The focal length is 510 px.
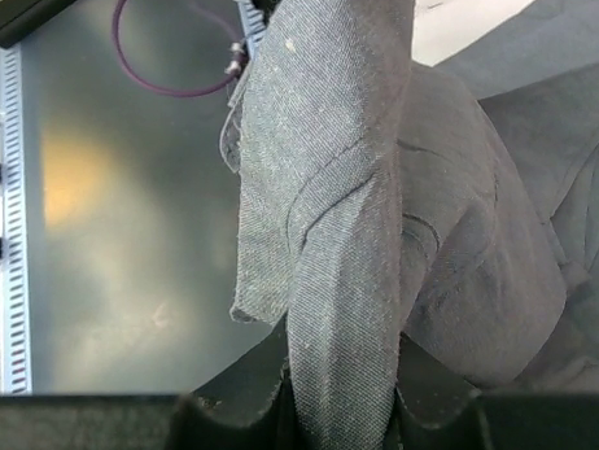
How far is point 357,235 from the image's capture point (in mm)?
88

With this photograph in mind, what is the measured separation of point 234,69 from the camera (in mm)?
582

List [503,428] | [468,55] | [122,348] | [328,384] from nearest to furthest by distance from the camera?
[503,428], [328,384], [468,55], [122,348]

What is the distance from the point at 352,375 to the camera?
0.083 metres

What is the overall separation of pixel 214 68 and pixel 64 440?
0.610 meters

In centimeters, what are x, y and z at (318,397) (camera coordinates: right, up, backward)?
(0.3, -2.9, -8.4)

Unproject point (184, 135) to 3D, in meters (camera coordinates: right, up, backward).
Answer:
(-0.130, 0.102, -0.595)

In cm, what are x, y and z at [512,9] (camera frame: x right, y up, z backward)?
(20.5, 20.8, -47.4)

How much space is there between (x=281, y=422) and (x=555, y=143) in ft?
1.369

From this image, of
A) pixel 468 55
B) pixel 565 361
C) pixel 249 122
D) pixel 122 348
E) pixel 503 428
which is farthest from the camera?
pixel 122 348

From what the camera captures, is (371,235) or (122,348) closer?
(371,235)

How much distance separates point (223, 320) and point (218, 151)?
0.613 feet

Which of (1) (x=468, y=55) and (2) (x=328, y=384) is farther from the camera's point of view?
(1) (x=468, y=55)

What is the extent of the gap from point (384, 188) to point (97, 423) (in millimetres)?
67

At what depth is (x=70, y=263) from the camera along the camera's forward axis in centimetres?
61.2

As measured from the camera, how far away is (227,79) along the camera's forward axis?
0.588 meters

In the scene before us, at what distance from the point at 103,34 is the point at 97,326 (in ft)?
1.263

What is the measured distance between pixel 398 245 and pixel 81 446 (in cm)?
6.9

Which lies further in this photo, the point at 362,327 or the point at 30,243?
the point at 30,243

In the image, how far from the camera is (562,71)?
0.409m

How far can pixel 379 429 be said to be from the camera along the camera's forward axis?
0.058 meters

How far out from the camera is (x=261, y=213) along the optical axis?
0.416 feet

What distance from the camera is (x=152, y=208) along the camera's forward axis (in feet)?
1.922
